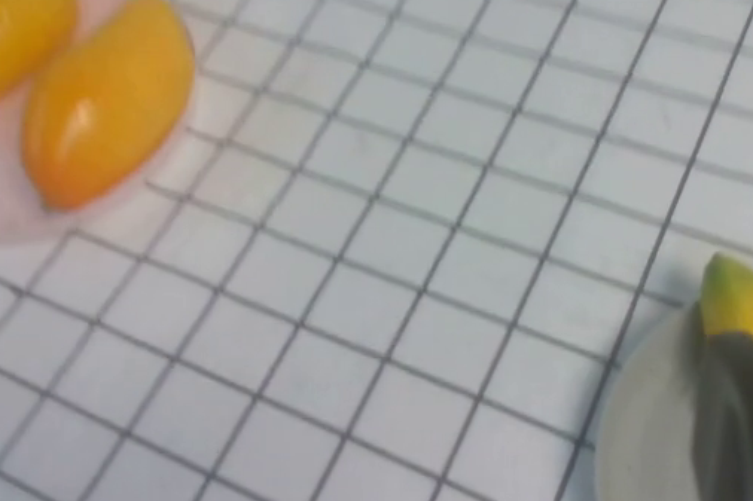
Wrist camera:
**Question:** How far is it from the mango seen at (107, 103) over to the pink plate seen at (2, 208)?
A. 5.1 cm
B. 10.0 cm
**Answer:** B. 10.0 cm

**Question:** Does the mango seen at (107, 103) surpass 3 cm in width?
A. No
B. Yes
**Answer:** B. Yes

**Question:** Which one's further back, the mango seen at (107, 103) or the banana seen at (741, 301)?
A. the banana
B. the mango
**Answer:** B. the mango

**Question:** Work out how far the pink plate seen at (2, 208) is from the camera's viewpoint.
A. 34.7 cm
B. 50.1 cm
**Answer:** B. 50.1 cm

